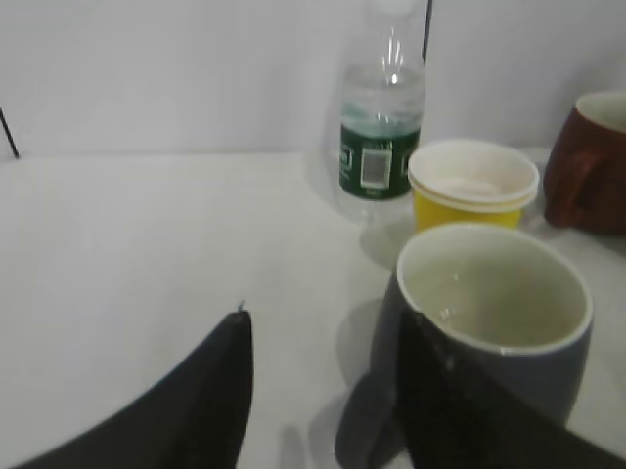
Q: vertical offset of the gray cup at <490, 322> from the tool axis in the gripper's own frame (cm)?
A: Down by 4.6 centimeters
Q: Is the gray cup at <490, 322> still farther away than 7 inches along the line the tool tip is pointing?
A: No
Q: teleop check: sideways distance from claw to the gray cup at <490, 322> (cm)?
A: Right by 7.6 centimeters
